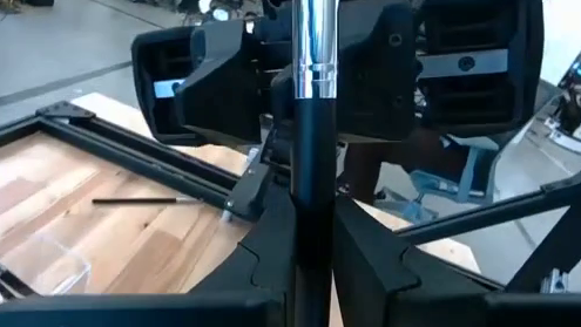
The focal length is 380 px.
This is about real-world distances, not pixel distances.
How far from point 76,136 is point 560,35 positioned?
467.4 centimetres

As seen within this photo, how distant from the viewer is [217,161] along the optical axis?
62.7cm

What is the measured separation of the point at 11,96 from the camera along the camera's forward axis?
2179mm

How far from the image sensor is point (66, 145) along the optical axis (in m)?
0.54

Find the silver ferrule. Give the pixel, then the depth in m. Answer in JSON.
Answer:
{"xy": [315, 42], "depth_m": 0.094}

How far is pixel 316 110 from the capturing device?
0.10 metres

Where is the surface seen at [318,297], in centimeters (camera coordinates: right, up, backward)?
(0.7, -3.6, -10.3)

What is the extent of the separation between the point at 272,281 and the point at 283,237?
18mm

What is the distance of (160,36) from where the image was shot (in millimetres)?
192

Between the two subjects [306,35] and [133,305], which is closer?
[133,305]

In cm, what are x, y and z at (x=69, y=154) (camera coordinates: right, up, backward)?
(-31.2, 1.3, -52.8)

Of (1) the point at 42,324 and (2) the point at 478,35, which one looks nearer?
(1) the point at 42,324

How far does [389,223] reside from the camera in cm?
63.3

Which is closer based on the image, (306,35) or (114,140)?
(306,35)

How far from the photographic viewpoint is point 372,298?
7.2cm

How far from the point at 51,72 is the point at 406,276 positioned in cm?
313.5

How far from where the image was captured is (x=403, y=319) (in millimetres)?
60

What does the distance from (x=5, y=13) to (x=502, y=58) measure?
13.874ft
